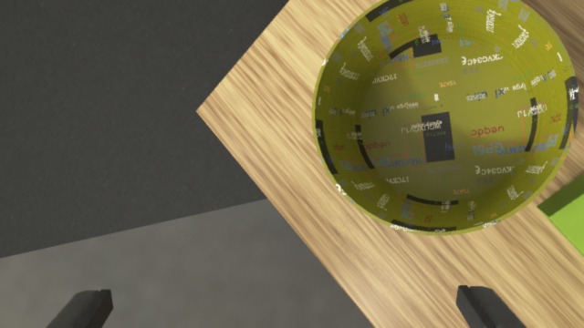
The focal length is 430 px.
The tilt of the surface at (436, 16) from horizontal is 83°.
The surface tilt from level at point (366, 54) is 83°.
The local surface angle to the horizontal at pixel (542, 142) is 82°.
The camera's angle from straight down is 23°.
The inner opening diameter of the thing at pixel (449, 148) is 161 mm.
